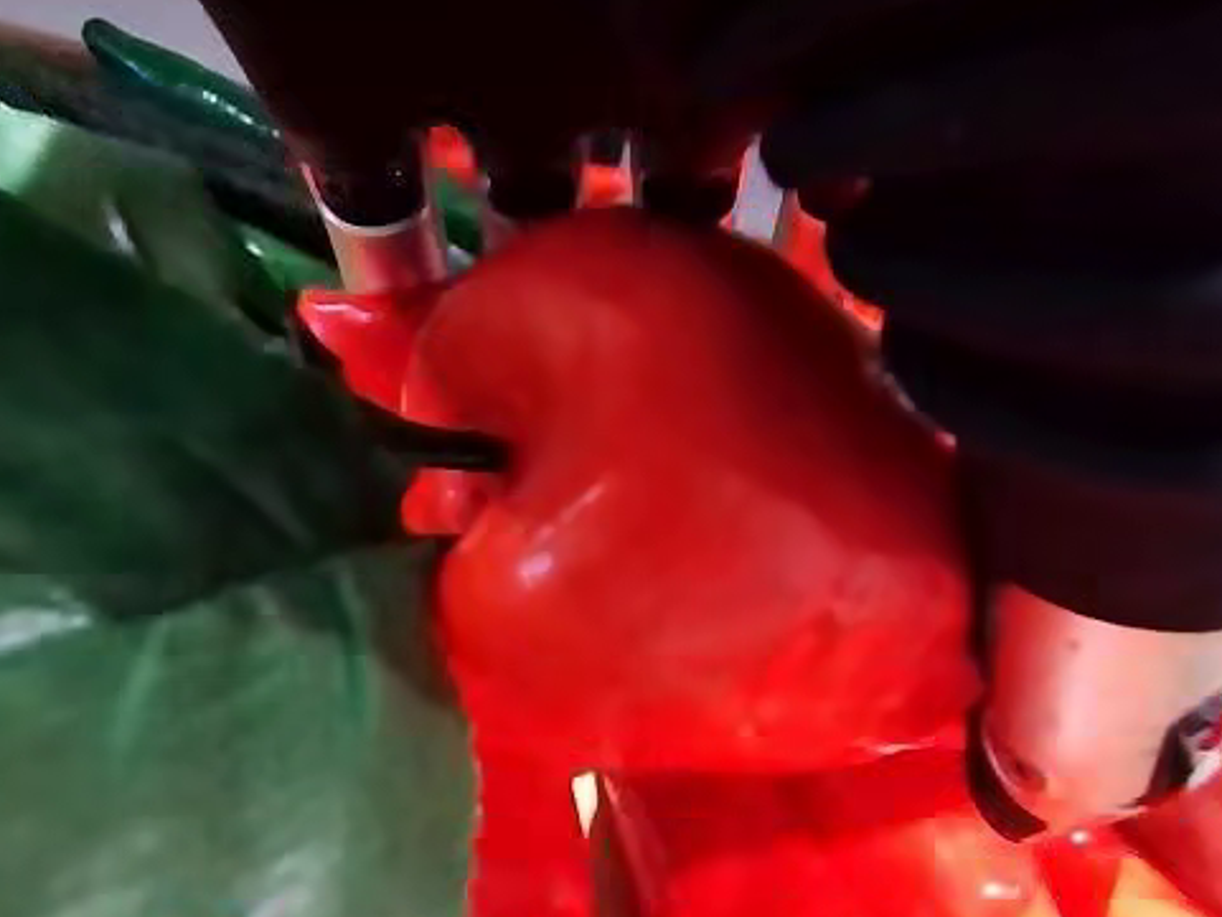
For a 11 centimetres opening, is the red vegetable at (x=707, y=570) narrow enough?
yes
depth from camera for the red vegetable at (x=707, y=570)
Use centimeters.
7.4
